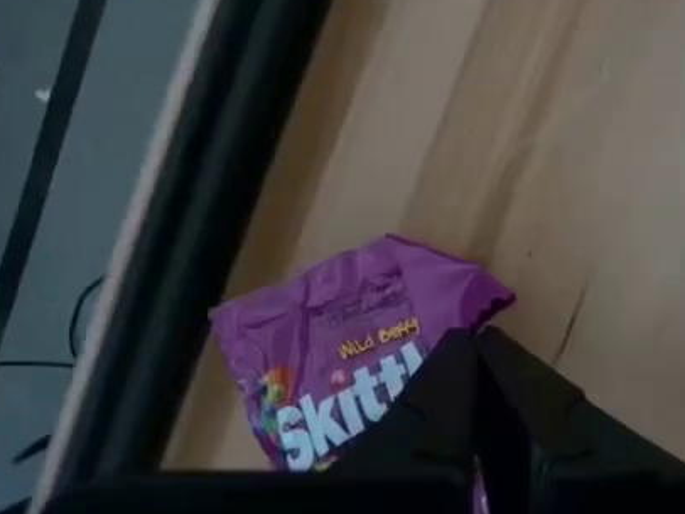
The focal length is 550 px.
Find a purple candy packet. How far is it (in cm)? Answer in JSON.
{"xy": [329, 336], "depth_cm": 13.1}
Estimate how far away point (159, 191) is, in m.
0.141
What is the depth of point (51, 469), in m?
0.157
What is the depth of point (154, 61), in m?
1.176
